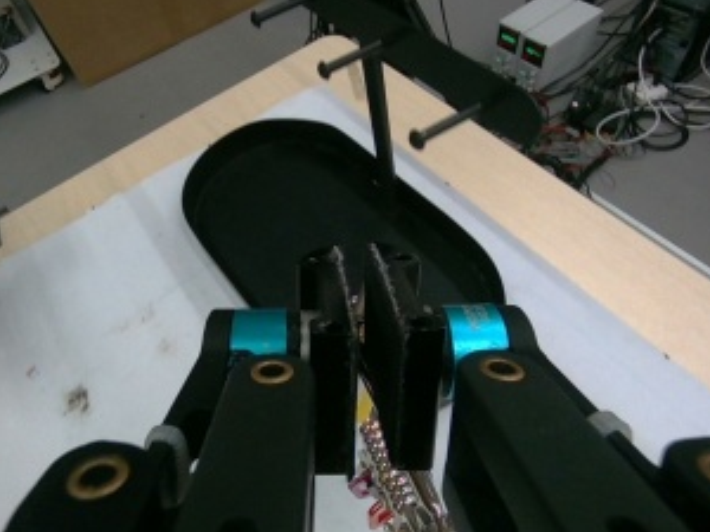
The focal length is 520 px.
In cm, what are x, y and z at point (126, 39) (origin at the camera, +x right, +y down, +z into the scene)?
(-78.7, -78.5, 169.7)

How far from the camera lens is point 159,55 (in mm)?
1785

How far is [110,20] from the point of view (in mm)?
1621

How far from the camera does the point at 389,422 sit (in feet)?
0.29

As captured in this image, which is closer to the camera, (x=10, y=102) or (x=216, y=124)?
(x=216, y=124)

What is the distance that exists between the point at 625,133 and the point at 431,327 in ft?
4.62

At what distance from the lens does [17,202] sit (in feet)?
4.69

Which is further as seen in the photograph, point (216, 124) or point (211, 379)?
point (216, 124)

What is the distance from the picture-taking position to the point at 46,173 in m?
1.49

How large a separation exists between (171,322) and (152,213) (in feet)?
0.40

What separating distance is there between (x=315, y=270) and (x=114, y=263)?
0.38 meters

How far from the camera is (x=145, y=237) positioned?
44.2 cm

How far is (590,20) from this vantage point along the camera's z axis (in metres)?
1.32

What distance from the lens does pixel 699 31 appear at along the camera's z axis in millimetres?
1265

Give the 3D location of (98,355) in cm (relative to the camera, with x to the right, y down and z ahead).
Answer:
(-19.9, 7.0, 37.9)

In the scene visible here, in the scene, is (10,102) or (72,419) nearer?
(72,419)

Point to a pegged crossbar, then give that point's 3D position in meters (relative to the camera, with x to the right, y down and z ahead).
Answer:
(415,39), at (0.027, -0.105, 0.241)

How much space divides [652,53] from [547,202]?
3.891 feet
